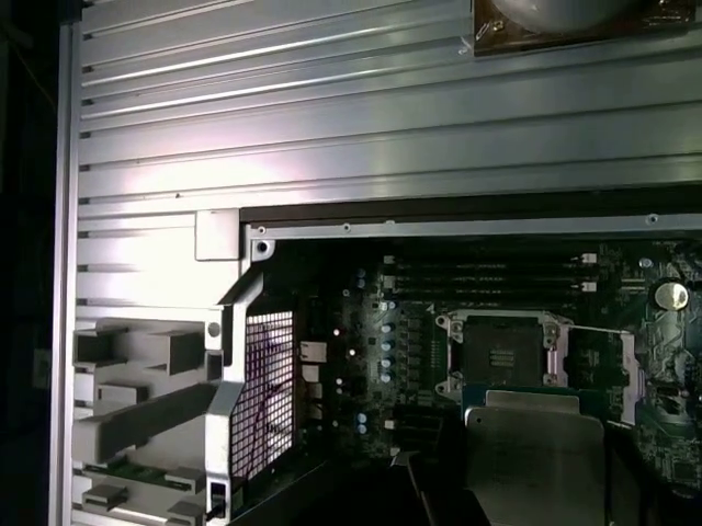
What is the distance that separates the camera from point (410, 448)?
32.7cm

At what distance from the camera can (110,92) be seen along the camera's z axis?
18.20 inches

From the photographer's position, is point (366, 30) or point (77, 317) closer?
point (366, 30)

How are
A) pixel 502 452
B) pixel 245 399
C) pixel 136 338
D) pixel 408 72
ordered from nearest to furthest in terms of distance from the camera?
pixel 502 452 → pixel 245 399 → pixel 408 72 → pixel 136 338

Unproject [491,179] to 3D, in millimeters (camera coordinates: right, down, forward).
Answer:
(111, -71, 335)

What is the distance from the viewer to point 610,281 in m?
0.29

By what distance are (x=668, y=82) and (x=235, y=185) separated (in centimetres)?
34.8

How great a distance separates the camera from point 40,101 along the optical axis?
1590mm

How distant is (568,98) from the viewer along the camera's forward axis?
1.044ft

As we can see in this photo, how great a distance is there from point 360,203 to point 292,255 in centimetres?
6.7

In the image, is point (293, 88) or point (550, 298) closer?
point (550, 298)

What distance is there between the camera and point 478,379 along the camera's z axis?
0.31m

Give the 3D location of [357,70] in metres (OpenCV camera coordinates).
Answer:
(0.007, -0.173, 0.372)

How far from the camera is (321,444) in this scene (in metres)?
0.34

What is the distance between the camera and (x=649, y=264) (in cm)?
28.4

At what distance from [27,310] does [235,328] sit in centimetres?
175.0

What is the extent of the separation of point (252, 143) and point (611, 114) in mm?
293

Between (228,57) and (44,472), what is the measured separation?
5.727 ft

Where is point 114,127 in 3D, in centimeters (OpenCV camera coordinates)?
(-25.0, -15.3, 45.9)

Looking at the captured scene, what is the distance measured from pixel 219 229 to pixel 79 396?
1.168ft

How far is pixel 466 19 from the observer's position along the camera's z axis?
0.34 m

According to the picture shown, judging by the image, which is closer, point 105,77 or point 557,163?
point 557,163

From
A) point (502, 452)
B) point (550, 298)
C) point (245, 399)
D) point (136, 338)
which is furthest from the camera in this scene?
point (136, 338)
